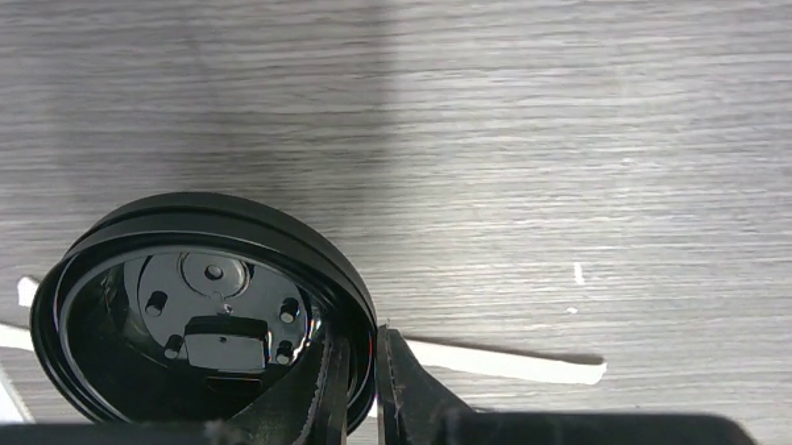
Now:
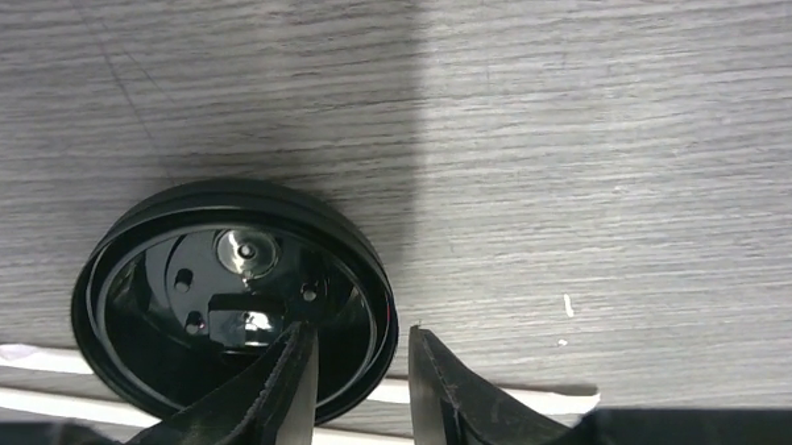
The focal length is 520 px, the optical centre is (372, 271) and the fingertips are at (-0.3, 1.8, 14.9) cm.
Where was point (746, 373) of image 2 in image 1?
[743, 349]
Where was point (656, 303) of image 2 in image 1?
[660, 274]
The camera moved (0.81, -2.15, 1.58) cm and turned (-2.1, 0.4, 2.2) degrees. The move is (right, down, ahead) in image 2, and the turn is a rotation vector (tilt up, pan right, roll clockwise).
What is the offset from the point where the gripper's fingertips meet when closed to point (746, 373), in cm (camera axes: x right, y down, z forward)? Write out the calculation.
Match in image 1: (743, 349)
Lens distortion: small
Corrected for the turn = (743, 349) rotated by (2.1, -0.4, -2.2) degrees = (738, 315)
Disparity in y = 315 - 373 = -58 px
Pixels from centre = 315 - 271 = 44 px
Depth = (focal length * move down - pixels from centre * move ahead) / disparity = (520 * (-2.15) - 44 * 1.58) / (-58) = (-1118 - 69.52) / (-58) = -1187.52 / (-58) = 20.5 cm
Right of the camera ≈ 15.0 cm
Down from the camera ≈ 4.1 cm
Offset = (right, down, depth) - fingertips = (15.0, 4.1, 20.5) - (-0.3, 1.8, 14.9) = (15.3, 2.3, 5.6) cm
Would closing now pinch that exact spot? no
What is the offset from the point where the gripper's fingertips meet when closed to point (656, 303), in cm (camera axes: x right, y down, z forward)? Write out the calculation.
Match in image 1: (660, 274)
Lens distortion: small
Corrected for the turn = (660, 274) rotated by (2.1, -0.4, -2.2) degrees = (655, 244)
Disparity in y = 244 - 303 = -59 px
Pixels from centre = 244 - 271 = -27 px
Depth = (focal length * move down - pixels from centre * move ahead) / disparity = (520 * (-2.15) - (-27) * 1.58) / (-59) = (-1118 - (-42.66)) / (-59) = -1075.34 / (-59) = 18.2 cm
Right of the camera = (x - centre x) * depth / focal length = (656 - 372) * 18.2 / 520 = 9.9 cm
Down from the camera = (y - centre y) * depth / focal length = (303 - 271) * 18.2 / 520 = 1.1 cm
Offset = (right, down, depth) - fingertips = (9.9, 1.1, 18.2) - (-0.3, 1.8, 14.9) = (10.2, -0.7, 3.3) cm
Would closing now pinch that exact spot? no
